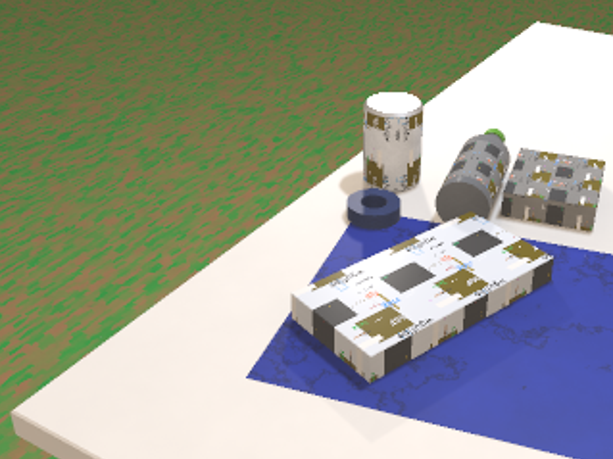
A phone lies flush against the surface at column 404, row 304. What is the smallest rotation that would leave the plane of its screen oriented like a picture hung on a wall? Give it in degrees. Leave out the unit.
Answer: 90
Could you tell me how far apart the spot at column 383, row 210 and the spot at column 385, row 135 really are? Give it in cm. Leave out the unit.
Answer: 10
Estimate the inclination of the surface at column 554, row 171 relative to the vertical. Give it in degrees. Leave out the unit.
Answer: 90
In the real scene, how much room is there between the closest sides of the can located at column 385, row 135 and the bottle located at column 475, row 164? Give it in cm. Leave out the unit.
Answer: 4
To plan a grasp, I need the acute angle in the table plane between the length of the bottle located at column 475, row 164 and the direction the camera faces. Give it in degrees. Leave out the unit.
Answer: 23
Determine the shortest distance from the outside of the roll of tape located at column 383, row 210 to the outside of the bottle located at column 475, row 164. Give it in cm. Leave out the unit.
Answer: 4
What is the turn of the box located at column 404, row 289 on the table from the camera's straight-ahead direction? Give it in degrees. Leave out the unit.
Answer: 55
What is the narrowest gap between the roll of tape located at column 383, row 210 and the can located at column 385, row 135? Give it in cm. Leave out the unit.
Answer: 2
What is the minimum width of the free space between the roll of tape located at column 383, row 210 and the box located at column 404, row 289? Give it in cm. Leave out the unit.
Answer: 7
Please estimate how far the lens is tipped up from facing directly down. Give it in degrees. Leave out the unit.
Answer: 58
